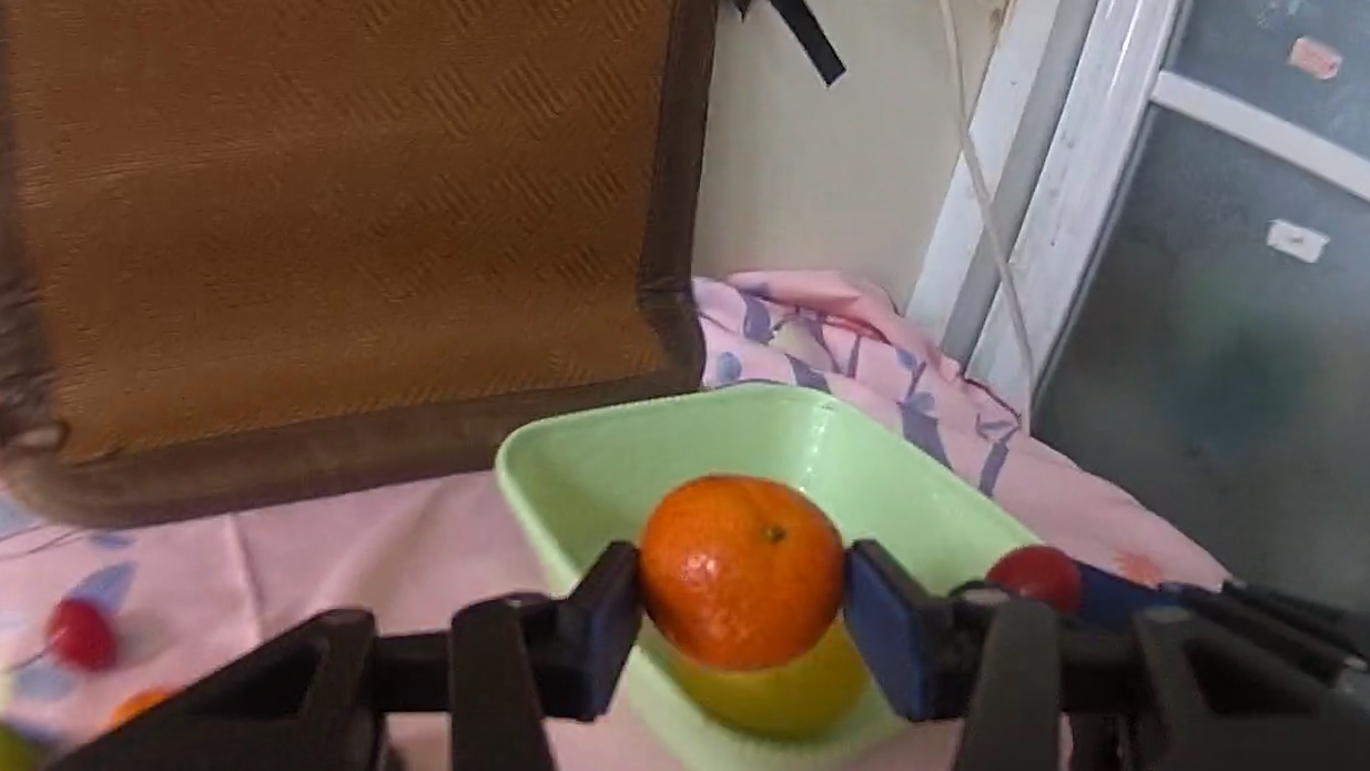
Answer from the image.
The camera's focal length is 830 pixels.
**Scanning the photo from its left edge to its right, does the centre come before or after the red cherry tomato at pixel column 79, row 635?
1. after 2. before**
1.

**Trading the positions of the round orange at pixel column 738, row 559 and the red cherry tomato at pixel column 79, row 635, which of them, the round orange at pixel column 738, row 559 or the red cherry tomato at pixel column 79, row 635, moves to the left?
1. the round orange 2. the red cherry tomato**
1.

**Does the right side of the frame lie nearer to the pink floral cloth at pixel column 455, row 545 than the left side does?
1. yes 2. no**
2.

